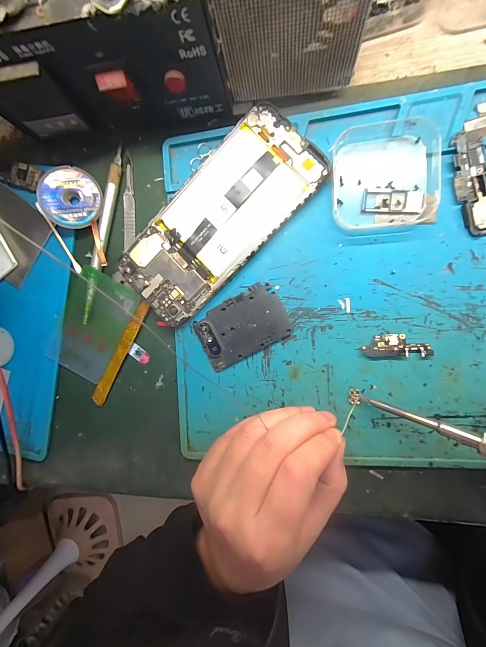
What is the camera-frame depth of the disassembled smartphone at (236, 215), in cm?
20.5
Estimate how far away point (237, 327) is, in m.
0.206
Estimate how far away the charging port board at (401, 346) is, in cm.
19.1
